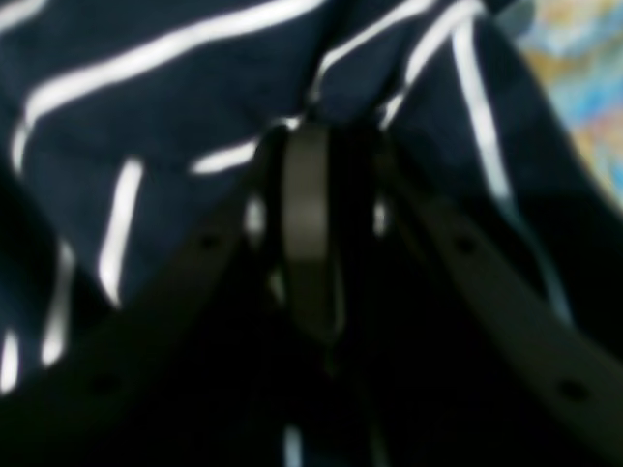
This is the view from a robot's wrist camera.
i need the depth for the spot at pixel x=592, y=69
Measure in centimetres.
11.3 centimetres
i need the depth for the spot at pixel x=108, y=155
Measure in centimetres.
11.8 centimetres
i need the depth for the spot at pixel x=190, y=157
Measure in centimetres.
11.6 centimetres
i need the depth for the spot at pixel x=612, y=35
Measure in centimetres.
11.2 centimetres
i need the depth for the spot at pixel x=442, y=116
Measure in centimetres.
10.5 centimetres
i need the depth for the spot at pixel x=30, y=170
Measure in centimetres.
12.0 centimetres
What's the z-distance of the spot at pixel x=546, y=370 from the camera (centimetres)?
5.9 centimetres
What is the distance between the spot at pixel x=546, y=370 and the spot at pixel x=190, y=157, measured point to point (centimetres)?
8.4 centimetres
